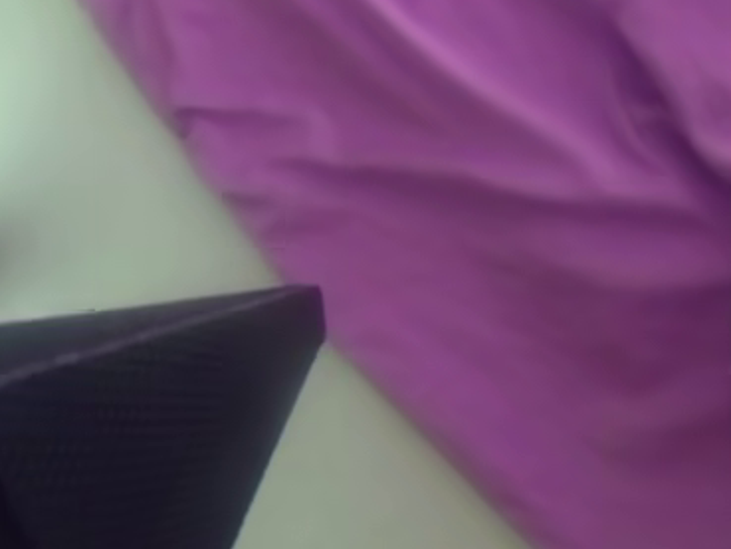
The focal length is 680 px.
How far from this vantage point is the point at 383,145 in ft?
0.803

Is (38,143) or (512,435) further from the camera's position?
(38,143)

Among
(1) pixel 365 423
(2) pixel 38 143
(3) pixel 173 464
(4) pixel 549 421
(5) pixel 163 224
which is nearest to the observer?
(3) pixel 173 464

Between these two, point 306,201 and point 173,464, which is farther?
point 306,201

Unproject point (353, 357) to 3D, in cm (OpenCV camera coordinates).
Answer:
(-0.5, 3.2, 26.4)

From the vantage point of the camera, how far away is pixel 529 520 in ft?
0.751

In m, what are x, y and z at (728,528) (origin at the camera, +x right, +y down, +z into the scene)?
(0.101, 0.082, 0.175)

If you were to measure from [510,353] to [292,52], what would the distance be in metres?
0.143

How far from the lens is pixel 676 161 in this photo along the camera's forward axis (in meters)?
0.181

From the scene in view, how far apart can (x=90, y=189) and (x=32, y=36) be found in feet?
0.453

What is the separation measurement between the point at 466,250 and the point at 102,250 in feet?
0.740

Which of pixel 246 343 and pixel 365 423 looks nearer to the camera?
pixel 246 343

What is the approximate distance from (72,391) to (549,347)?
0.585 feet

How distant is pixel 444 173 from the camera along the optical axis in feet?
0.756

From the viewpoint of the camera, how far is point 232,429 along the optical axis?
0.090 meters

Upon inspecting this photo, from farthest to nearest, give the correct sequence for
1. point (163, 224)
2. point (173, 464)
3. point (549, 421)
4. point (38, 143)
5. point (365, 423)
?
point (38, 143)
point (163, 224)
point (365, 423)
point (549, 421)
point (173, 464)

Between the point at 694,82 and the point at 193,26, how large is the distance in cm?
22.0

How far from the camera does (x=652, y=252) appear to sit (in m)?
0.185

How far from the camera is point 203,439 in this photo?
0.084 metres

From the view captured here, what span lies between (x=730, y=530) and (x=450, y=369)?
0.109 meters

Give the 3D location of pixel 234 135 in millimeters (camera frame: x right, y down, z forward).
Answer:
(-58, -58, 290)

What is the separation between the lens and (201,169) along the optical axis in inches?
12.02

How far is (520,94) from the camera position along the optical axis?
8.29 inches
